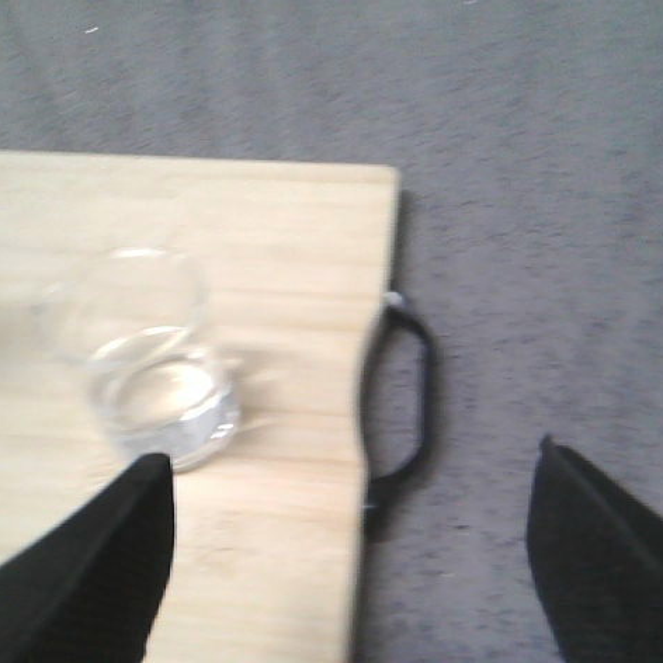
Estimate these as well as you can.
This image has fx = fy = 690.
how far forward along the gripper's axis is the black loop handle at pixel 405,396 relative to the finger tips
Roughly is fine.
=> about 14 centimeters
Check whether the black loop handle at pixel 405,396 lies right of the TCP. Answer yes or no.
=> yes
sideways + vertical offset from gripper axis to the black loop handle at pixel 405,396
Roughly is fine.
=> right by 2 centimeters, down by 5 centimeters
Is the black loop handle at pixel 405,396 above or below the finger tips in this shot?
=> above
